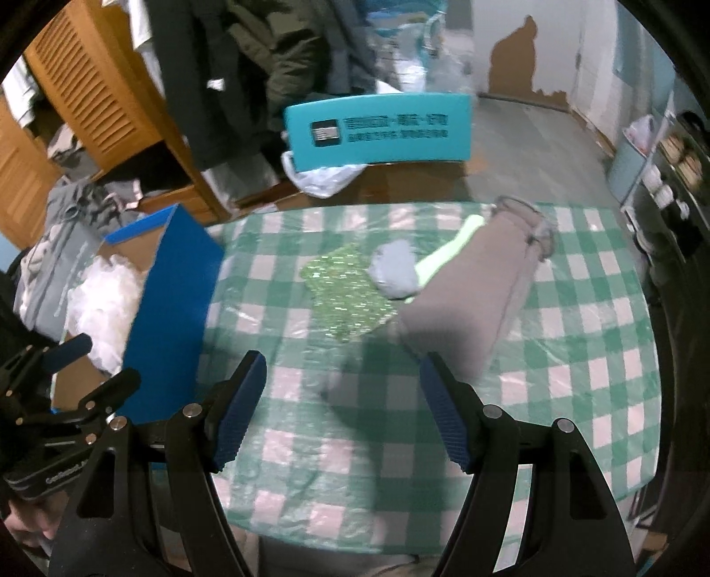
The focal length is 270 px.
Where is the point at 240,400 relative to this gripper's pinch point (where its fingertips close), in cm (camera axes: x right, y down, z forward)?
(-3.6, 0.2, -4.6)

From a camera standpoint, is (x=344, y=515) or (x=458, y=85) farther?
(x=458, y=85)

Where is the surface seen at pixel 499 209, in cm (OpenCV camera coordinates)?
(17.7, -8.8, 26.6)

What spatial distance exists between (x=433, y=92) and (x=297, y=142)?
0.920 ft

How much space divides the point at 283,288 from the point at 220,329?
0.305 feet

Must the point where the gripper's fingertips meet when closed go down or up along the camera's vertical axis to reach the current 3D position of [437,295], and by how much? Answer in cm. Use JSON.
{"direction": "up", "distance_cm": 2.9}

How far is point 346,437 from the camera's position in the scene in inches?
9.41

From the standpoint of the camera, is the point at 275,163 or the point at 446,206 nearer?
the point at 446,206

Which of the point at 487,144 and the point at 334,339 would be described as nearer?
the point at 334,339

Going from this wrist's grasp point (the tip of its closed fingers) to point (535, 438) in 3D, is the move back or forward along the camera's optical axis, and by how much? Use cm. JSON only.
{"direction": "back", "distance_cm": 6.9}

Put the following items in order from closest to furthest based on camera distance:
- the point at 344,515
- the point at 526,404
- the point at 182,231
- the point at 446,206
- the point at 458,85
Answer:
1. the point at 344,515
2. the point at 526,404
3. the point at 182,231
4. the point at 446,206
5. the point at 458,85

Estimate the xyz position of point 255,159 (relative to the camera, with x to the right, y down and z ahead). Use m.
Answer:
(-0.281, -0.407, 0.775)

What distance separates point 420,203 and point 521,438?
0.306m

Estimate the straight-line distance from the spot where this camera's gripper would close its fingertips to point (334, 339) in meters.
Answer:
0.163

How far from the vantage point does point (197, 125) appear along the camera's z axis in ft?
1.551

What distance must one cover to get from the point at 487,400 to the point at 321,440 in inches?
6.68

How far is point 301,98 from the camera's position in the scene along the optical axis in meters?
0.413

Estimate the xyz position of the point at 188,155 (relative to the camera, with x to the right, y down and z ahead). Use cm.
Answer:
(-48.8, -41.6, 68.8)

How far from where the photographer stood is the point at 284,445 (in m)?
0.240

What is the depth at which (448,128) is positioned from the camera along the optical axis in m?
0.411

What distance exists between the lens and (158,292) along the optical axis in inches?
9.46

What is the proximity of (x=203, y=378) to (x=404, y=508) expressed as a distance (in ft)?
0.848

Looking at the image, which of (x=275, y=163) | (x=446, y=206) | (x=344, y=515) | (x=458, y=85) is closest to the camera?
(x=344, y=515)

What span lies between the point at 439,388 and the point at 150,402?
0.880ft

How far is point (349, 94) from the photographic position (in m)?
0.433

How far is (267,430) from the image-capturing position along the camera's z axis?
0.249 meters

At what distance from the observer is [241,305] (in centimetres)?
31.4
